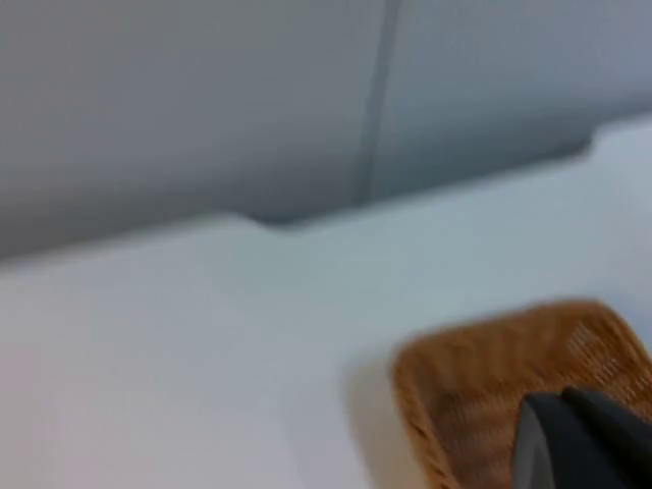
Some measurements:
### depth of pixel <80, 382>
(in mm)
520

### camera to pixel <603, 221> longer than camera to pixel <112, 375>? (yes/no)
Yes.

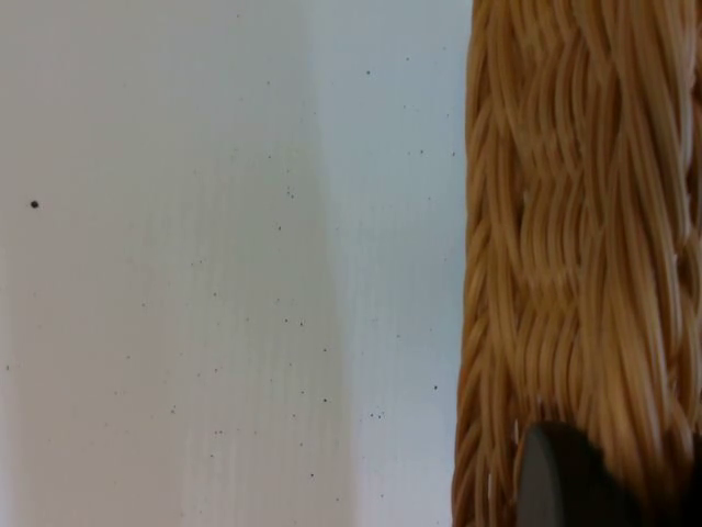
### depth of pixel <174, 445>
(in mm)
245

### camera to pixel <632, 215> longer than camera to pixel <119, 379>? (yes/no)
No.

